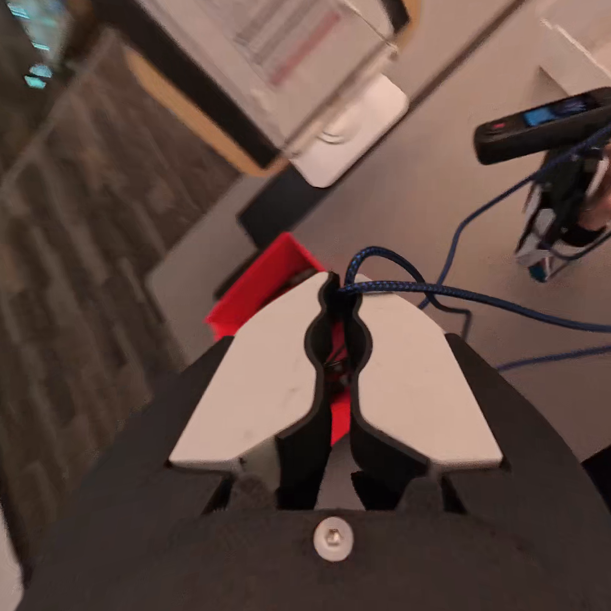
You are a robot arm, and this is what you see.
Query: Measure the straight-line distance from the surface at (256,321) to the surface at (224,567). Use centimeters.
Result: Approximately 6.2 centimeters.
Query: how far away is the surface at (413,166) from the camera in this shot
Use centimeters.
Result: 56.7 centimeters.
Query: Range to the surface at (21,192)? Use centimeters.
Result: Roughly 259.8 centimeters from the viewpoint.
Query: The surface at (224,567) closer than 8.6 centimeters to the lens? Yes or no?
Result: yes
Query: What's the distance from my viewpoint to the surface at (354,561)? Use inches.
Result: Close to 1.9 inches.
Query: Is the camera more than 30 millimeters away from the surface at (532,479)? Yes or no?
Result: yes
